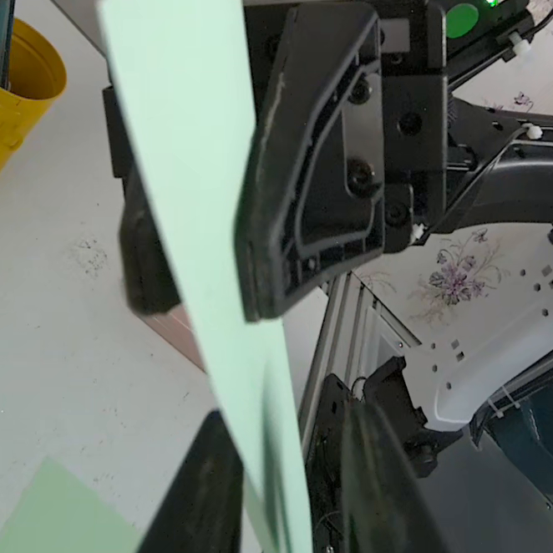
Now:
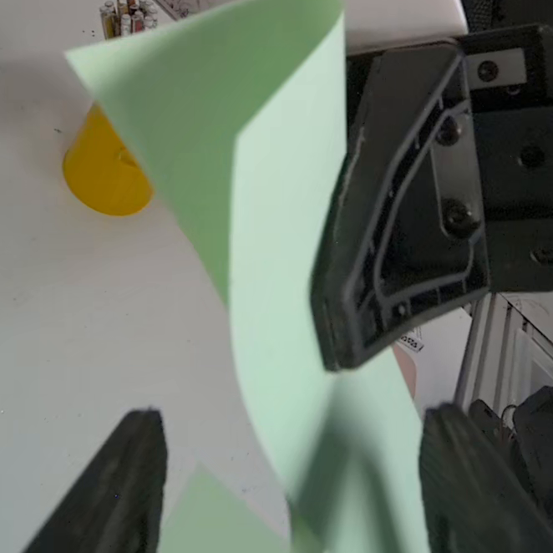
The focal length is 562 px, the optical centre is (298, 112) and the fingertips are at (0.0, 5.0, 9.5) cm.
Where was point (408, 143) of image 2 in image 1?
[327, 95]
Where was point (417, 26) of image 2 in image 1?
out of view
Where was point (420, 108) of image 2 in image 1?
[339, 61]
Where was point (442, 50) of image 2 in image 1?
[359, 7]
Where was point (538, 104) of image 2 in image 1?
[420, 72]
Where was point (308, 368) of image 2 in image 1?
[232, 316]
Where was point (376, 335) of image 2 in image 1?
[292, 286]
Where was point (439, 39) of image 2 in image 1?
out of view
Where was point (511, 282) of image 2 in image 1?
[397, 245]
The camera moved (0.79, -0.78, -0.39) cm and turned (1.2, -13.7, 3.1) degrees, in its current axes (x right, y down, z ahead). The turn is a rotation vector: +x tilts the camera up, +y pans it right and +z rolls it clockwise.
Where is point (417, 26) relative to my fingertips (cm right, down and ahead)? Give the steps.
Same point in image 1: out of view, so can't triangulate
Estimated depth ≈ 16.1 cm
Right of the camera ≈ 3.4 cm
Down from the camera ≈ -2.3 cm
From the fingertips = (right, down, depth) − fingertips = (3.4, -2.3, 16.1) − (0.0, 5.0, 9.5) = (3.4, -7.3, 6.6) cm
Between the fingers? no
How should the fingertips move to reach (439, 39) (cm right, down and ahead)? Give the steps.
Same point in image 1: out of view, so can't triangulate
Estimated depth ≈ 15.9 cm
Right of the camera ≈ 4.0 cm
Down from the camera ≈ -1.9 cm
From the fingertips = (right, down, depth) − fingertips = (4.0, -1.9, 15.9) − (0.0, 5.0, 9.5) = (4.0, -6.9, 6.4) cm
Between the fingers? no
